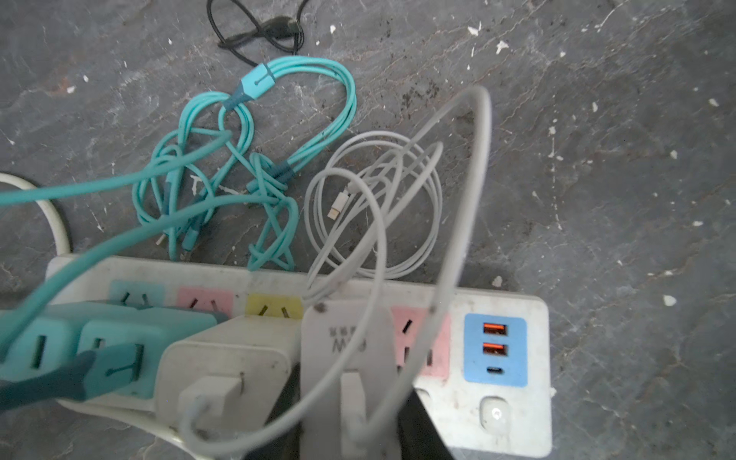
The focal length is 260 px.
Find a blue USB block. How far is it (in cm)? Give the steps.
Location: (494, 336)
Edge pixels: (463, 350), (527, 350)
Size in the image = 527 - 463 = 64 px
Physical size ≈ 3.5 cm
Depth = focal length · physical size / size in the image = 260 · 3.5 / 64 = 14.2 cm
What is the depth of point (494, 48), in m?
0.200
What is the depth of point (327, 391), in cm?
7.1
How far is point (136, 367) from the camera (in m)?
0.100
